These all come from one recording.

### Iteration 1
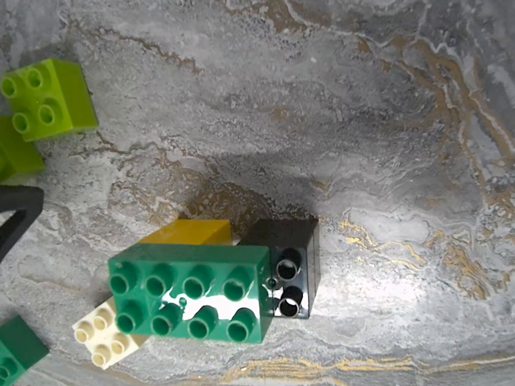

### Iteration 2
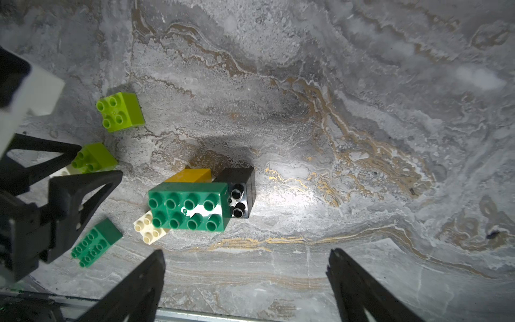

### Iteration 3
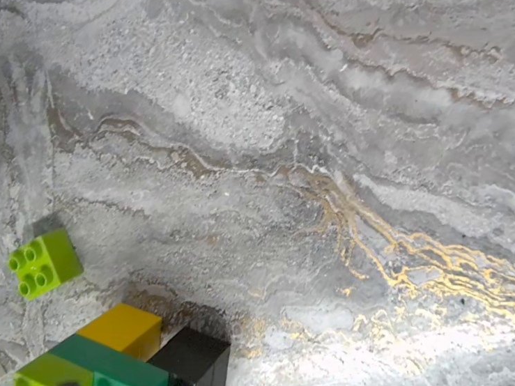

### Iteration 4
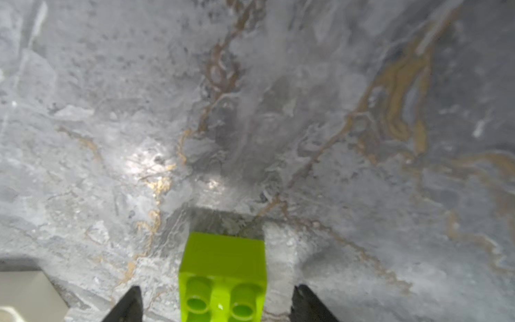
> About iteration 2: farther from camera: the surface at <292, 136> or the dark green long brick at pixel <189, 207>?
The surface at <292, 136>.
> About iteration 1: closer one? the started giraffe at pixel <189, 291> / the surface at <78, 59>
The started giraffe at pixel <189, 291>.
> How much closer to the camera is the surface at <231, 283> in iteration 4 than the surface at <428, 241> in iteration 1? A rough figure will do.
0.09 m.
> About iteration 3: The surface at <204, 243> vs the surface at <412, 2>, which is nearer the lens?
The surface at <412, 2>.
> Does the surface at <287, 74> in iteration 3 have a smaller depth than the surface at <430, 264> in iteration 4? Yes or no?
No.
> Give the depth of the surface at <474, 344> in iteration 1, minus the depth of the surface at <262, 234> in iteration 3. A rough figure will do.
-0.10 m.
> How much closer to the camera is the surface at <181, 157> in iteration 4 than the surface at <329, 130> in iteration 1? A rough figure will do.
0.09 m.
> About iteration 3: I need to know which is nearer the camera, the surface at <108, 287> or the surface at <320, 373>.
The surface at <320, 373>.
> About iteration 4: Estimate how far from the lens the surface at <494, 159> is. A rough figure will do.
0.09 m.
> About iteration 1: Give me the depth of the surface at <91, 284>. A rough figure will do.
0.23 m.
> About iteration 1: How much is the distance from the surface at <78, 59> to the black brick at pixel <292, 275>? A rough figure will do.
0.16 m.
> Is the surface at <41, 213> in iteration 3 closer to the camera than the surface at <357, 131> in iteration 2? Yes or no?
No.
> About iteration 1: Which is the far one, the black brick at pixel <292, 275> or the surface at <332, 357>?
The surface at <332, 357>.
